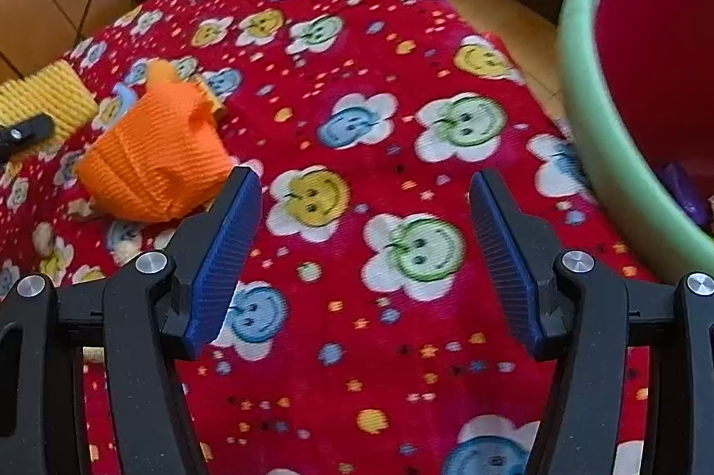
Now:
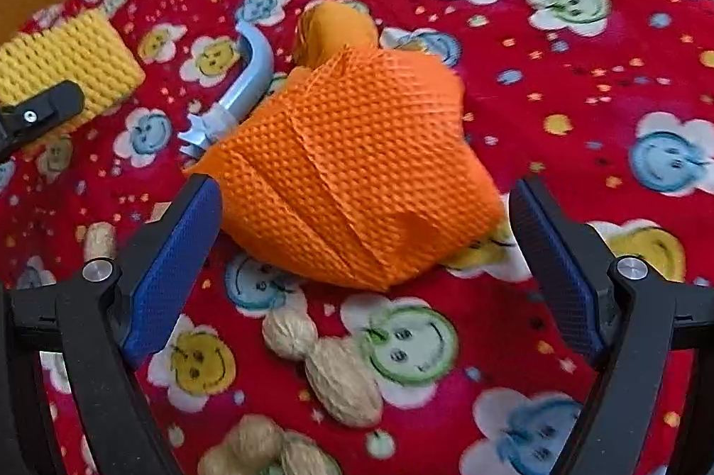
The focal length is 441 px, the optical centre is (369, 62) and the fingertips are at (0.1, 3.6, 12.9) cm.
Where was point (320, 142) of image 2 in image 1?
[127, 139]
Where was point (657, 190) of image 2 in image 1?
[332, 146]
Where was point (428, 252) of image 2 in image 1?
[182, 193]
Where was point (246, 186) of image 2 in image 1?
[99, 169]
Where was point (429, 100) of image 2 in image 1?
[173, 110]
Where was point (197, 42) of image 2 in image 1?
[102, 102]
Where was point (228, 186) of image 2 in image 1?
[92, 171]
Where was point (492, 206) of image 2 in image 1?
[218, 165]
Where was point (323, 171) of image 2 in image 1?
[128, 153]
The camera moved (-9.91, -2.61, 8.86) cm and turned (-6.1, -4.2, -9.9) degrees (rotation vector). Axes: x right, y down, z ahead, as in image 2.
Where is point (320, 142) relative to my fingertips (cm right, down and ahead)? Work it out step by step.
Same point in image 1: (127, 139)
Lens distortion: too large to triangulate
Depth ≈ 12.1 cm
Right of the camera = (x − centre x) × depth / focal length = (320 − 369) × 12.1 / 441 = -1.3 cm
Down from the camera = (y − centre y) × depth / focal length = (142 − 62) × 12.1 / 441 = 2.2 cm
Offset = (right, down, depth) − fingertips = (-1.3, 2.2, 12.1) − (0.1, 3.6, 12.9) = (-1.4, -1.4, -0.8) cm
Between the fingers? maybe
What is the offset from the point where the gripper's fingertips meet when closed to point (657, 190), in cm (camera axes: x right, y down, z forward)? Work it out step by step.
Same point in image 1: (332, 146)
Lens distortion: too large to triangulate
Depth ≈ 11.6 cm
Right of the camera ≈ 9.4 cm
Down from the camera ≈ 4.1 cm
Offset = (right, down, depth) − fingertips = (9.4, 4.1, 11.6) − (0.1, 3.6, 12.9) = (9.3, 0.5, -1.3) cm
Between the fingers? no
